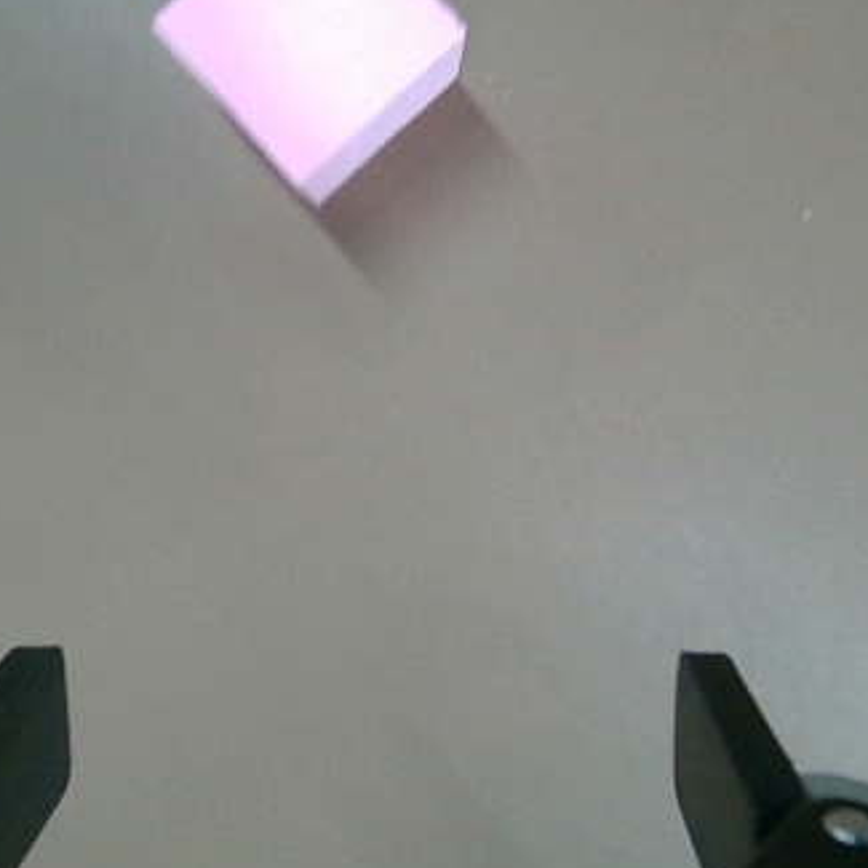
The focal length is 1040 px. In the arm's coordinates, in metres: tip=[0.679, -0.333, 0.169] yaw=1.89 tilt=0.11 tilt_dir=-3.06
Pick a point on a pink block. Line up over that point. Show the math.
Pink block: pixel (311, 28)
Where the gripper would land: (393, 517)
Offset right in the image ~ -0.018 m
Offset up in the image ~ 0.143 m
Image right, in the arm's axes = (cos(yaw), sin(yaw)) = (cos(1.89), sin(1.89)) = (-0.314, 0.949)
Image up, in the arm's axes = (-sin(yaw), cos(yaw)) = (-0.949, -0.314)
Move = offset right * image right + offset up * image up = -0.018 * (-0.314, 0.949) + 0.143 * (-0.949, -0.314) = (-0.130, -0.062) m
Goal = tip + move = (0.679, -0.333) + (-0.130, -0.062) = (0.549, -0.395) m
Distance to move = sqrt((-0.130)**2 + (-0.062)**2) = 0.144 m
Lined up before moving (within 0.02 m)? 0.144 >= 0.02, so no
